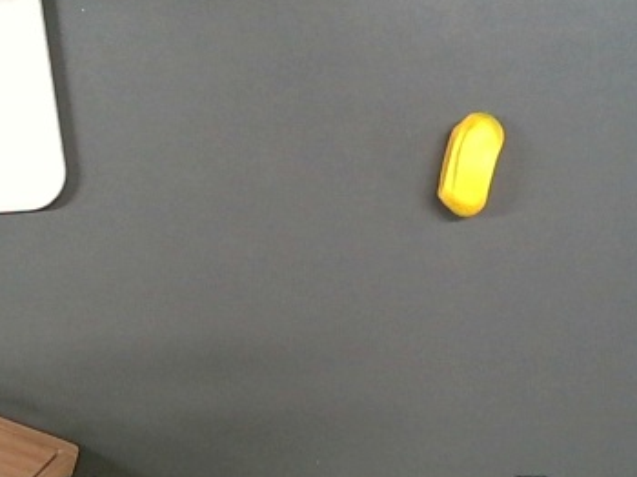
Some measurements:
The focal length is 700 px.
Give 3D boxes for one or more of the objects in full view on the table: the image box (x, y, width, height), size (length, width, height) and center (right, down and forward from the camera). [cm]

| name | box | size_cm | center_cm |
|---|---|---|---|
| yellow plastic object | [437, 113, 67, 104] | [8.2, 4.0, 3.6] | [12.2, -6.1, 57.2] |

